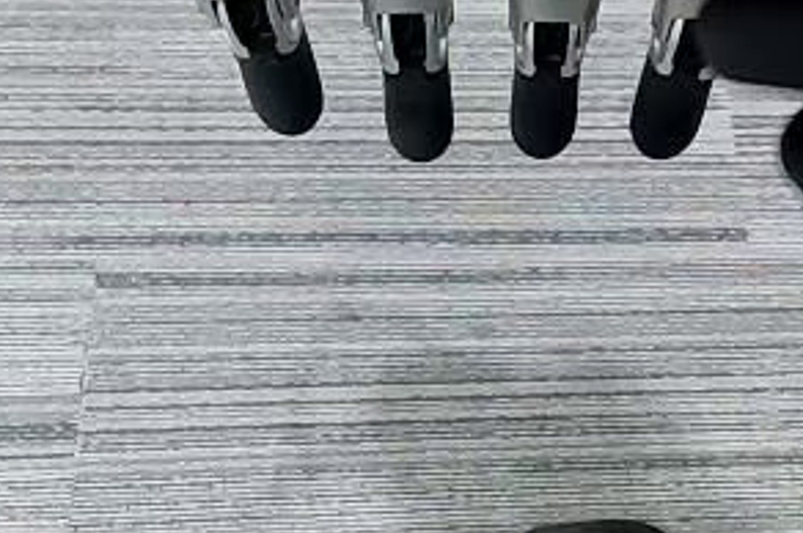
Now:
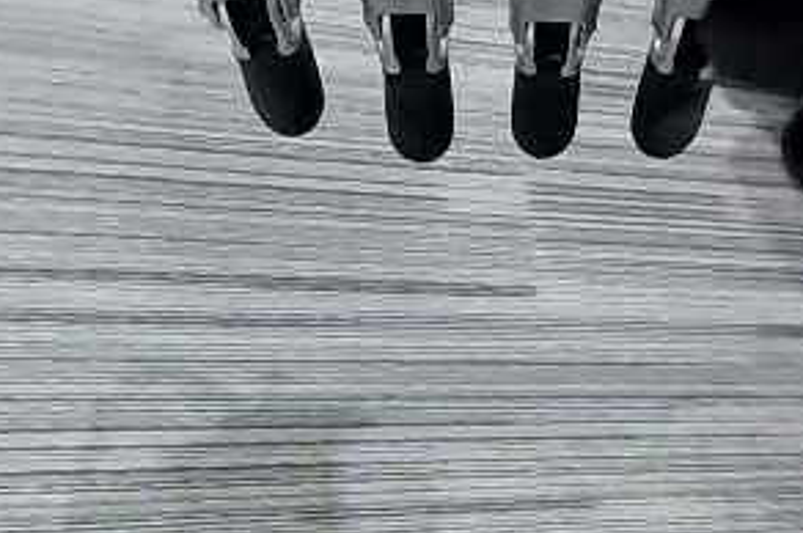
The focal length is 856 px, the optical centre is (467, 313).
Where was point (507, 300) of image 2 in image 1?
[714, 245]
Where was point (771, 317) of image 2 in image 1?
out of view
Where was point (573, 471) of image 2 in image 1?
[797, 421]
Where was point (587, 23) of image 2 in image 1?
on the gripper
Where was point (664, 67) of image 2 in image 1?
on the gripper
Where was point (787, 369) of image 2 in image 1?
out of view
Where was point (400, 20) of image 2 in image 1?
on the gripper
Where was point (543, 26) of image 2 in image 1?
on the gripper
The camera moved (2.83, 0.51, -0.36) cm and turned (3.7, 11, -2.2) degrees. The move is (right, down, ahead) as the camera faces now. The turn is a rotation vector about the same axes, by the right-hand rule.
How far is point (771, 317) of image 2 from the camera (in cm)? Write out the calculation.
Same point in image 1: out of view, so can't triangulate
Estimated depth ≈ 69.6 cm
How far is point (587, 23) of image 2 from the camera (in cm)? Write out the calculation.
Same point in image 1: it moves with the camera, so can't triangulate
Estimated depth ≈ 16.7 cm
